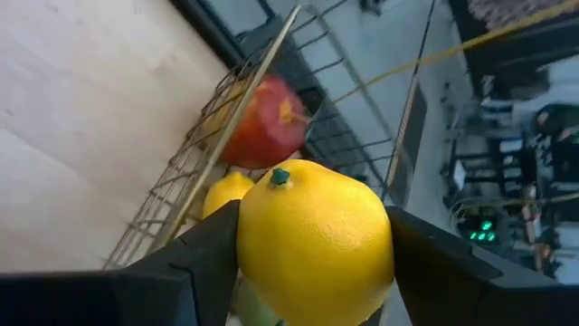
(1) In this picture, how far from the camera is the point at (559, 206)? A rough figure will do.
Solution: I'd estimate 3.82 metres.
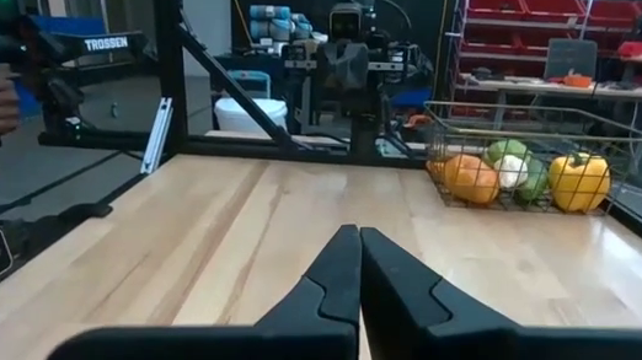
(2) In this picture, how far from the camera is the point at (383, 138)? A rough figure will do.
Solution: I'd estimate 0.77 metres.
